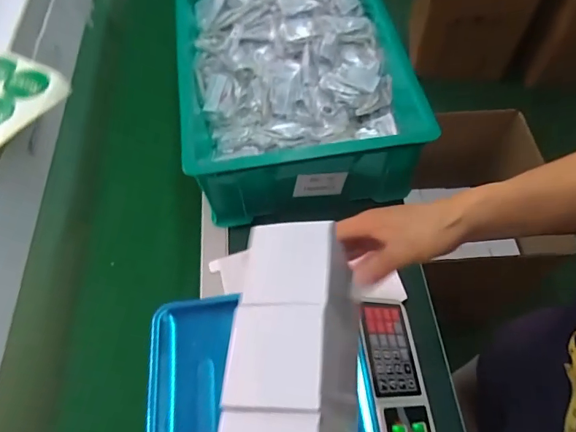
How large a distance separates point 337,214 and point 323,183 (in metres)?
0.08

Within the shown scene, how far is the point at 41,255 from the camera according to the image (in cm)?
79.4

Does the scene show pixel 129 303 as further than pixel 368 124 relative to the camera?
Yes

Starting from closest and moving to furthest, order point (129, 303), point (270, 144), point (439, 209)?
point (439, 209) → point (270, 144) → point (129, 303)

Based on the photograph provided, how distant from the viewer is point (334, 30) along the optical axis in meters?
0.73

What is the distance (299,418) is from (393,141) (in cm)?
39.6

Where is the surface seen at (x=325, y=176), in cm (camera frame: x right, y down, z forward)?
(5.9, -6.2, 65.7)

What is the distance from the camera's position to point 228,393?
1.004 ft

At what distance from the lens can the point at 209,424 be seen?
497 millimetres

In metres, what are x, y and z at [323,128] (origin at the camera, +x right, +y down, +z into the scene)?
(0.060, -0.149, 0.713)

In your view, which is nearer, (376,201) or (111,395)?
(376,201)

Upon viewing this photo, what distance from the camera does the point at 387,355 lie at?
1.810ft

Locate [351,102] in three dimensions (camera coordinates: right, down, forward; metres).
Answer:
(0.107, -0.191, 0.703)

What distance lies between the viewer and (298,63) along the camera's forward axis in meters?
0.73

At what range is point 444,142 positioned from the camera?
112.7 cm

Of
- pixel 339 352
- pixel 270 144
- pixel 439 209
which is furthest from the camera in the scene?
pixel 270 144

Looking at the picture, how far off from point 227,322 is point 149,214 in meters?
0.40

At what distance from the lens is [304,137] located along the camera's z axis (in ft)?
2.30

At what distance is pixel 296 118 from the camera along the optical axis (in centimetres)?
72.6

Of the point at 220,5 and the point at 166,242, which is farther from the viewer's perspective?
the point at 166,242

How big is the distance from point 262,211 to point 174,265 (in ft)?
0.90

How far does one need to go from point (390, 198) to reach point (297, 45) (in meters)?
0.31

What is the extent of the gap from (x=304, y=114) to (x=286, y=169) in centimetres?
17.4
